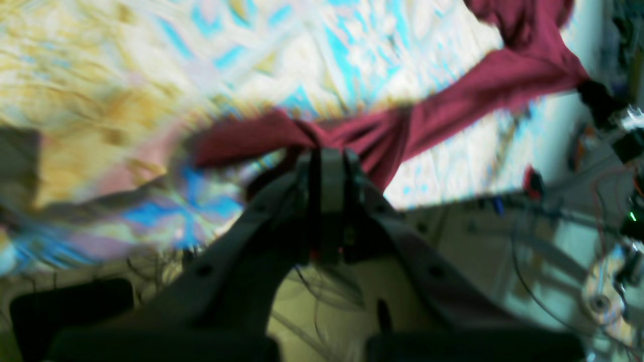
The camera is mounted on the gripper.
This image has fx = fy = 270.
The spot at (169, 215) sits 6 inches from the camera.
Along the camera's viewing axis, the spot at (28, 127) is 4 inches out.
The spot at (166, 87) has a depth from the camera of 5 inches.
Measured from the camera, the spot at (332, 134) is 8 inches away.
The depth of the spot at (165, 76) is 5 inches.
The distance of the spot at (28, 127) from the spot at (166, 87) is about 2 inches.
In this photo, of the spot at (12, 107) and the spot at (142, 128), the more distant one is the spot at (142, 128).
